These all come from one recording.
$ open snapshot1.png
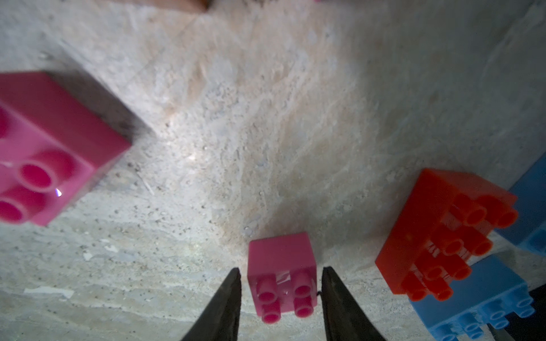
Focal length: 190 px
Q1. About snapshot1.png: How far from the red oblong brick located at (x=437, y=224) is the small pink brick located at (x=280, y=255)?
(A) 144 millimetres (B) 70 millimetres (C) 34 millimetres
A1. B

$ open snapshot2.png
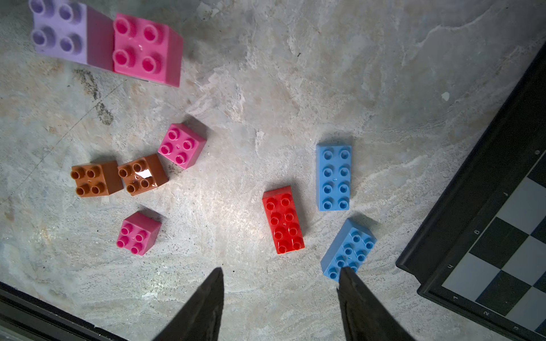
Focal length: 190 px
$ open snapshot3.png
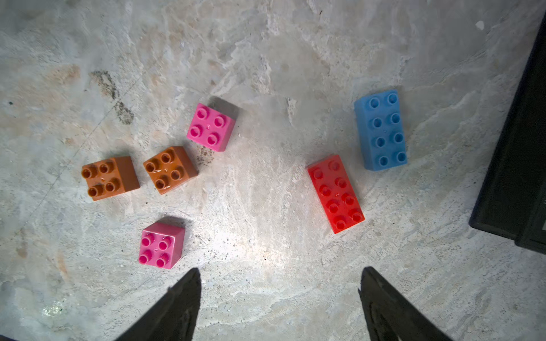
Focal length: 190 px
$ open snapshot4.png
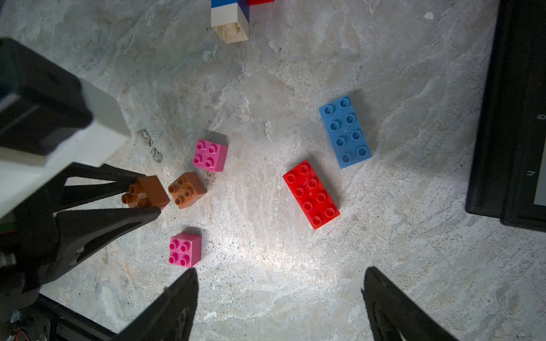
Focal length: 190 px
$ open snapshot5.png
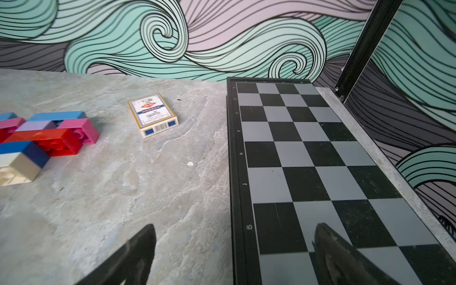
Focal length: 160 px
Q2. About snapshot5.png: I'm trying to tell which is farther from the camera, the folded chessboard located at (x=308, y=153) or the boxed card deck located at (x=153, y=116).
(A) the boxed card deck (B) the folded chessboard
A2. A

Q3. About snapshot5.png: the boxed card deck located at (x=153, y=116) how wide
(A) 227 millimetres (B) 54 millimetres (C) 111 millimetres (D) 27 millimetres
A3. B

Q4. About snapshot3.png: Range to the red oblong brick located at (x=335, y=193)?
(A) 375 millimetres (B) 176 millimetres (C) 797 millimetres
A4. B

